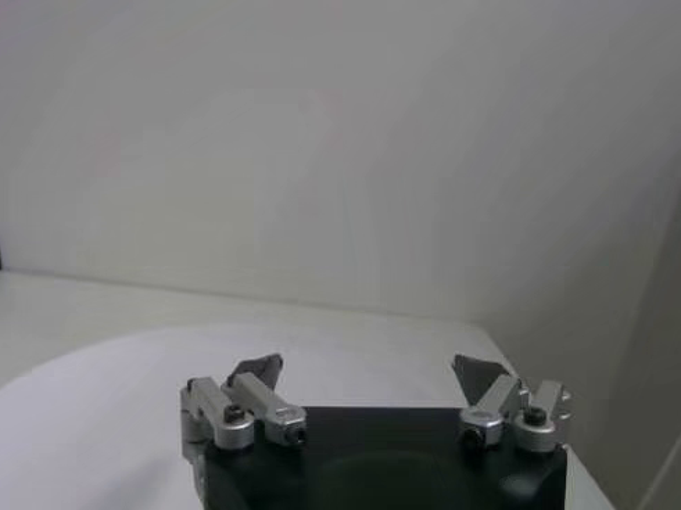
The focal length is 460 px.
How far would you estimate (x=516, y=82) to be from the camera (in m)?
0.532

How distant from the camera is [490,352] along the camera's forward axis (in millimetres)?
518

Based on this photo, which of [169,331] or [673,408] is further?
[673,408]

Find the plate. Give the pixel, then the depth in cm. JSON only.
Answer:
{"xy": [65, 415], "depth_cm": 31.2}

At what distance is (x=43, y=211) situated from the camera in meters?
0.589

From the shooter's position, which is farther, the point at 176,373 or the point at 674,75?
the point at 674,75

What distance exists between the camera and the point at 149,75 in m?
0.546

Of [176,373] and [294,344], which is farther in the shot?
[294,344]

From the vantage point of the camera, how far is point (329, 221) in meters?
0.579

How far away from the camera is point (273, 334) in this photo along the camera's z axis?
464 mm

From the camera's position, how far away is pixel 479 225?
1.886ft

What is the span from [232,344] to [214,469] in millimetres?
309

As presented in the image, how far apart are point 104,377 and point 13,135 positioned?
39.2 cm

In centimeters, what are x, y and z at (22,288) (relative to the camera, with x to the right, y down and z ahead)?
(-38.2, 4.1, 54.8)

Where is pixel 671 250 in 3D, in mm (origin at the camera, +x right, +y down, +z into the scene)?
(428, -6, 575)

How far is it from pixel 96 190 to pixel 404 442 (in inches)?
22.26

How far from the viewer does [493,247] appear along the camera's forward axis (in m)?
0.582

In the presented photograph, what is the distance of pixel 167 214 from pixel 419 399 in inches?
15.34
